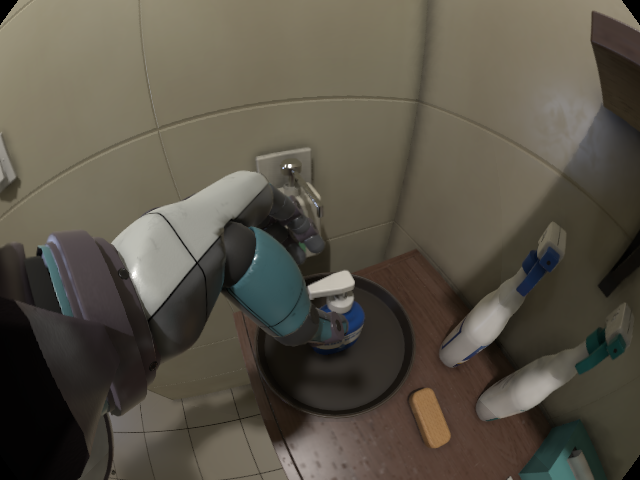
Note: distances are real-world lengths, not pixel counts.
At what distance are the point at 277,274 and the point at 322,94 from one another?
12.23 inches

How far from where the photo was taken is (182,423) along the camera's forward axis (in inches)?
30.36

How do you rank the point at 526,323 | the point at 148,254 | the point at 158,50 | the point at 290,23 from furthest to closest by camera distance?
the point at 526,323 → the point at 290,23 → the point at 158,50 → the point at 148,254

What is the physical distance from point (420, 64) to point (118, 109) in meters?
0.490

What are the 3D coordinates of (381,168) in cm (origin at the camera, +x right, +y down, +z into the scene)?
(12.5, -14.5, 44.4)

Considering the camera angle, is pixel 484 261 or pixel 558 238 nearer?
pixel 558 238

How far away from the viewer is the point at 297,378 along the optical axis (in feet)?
0.998

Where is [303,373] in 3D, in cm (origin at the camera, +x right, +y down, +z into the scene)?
(-2.5, 20.1, 31.0)

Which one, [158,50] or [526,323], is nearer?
[158,50]

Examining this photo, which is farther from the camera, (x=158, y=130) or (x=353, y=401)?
(x=353, y=401)

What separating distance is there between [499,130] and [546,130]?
0.255ft

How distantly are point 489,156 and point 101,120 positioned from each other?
1.847 ft

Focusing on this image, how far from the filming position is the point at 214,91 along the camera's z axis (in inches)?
9.50

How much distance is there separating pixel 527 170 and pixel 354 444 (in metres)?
0.447

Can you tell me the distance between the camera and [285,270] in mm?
104

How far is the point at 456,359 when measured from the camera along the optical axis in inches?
11.00

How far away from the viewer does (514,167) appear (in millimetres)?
239

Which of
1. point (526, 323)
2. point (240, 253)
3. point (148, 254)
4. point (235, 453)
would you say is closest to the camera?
point (148, 254)

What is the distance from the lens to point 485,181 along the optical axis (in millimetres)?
296

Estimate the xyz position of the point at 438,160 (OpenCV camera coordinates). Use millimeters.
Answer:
(221, -148, 378)

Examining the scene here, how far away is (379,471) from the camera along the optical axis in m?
0.196

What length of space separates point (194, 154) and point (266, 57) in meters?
0.170

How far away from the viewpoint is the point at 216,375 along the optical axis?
79.0 cm
